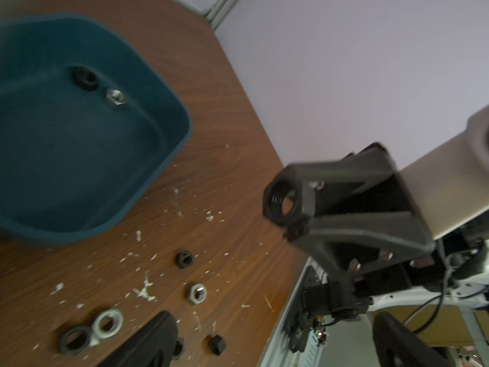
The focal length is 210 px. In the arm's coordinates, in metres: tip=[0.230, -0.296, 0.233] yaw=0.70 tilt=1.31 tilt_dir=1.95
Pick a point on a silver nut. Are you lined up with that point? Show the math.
Silver nut: at (196, 296)
Where the gripper would land, going straight down: (108, 352)
Offset right in the image ~ 0.082 m
Offset up in the image ~ 0.066 m
Image right, in the arm's axes = (cos(yaw), sin(yaw)) = (cos(0.70), sin(0.70)) = (0.765, 0.644)
Image up, in the arm's axes = (-sin(yaw), cos(yaw)) = (-0.644, 0.765)
Move = offset right * image right + offset up * image up = 0.082 * (0.765, 0.644) + 0.066 * (-0.644, 0.765) = (0.020, 0.103) m
New position = tip + move = (0.230, -0.296) + (0.020, 0.103) = (0.250, -0.193) m
Distance to move = sqrt(0.020**2 + 0.103**2) = 0.105 m
Lined up (within 0.02 m)? 0.105 >= 0.02, so no
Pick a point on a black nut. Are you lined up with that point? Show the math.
Black nut: at (217, 342)
Where the gripper would land, going straight down: (108, 352)
Offset right in the image ~ 0.118 m
Offset up in the image ~ 0.017 m
Image right, in the arm's axes = (cos(yaw), sin(yaw)) = (cos(0.70), sin(0.70)) = (0.765, 0.644)
Image up, in the arm's axes = (-sin(yaw), cos(yaw)) = (-0.644, 0.765)
Move = offset right * image right + offset up * image up = 0.118 * (0.765, 0.644) + 0.017 * (-0.644, 0.765) = (0.079, 0.089) m
New position = tip + move = (0.230, -0.296) + (0.079, 0.089) = (0.309, -0.207) m
Distance to move = sqrt(0.079**2 + 0.089**2) = 0.119 m
Lined up (within 0.02 m)? 0.119 >= 0.02, so no
